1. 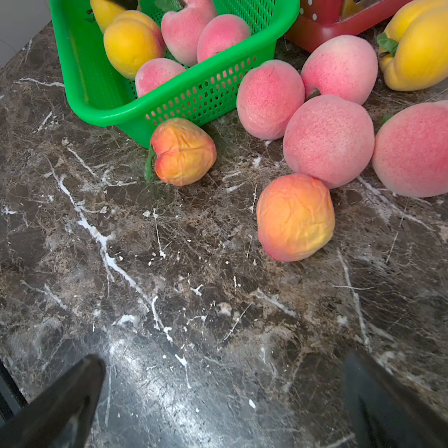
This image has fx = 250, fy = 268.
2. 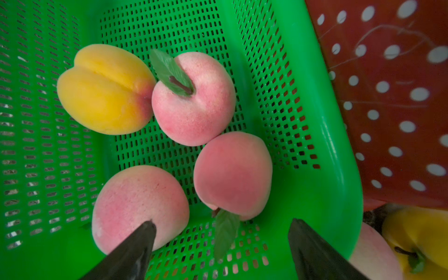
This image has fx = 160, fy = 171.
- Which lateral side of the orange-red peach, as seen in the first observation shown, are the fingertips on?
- left
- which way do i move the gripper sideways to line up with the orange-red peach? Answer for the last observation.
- left
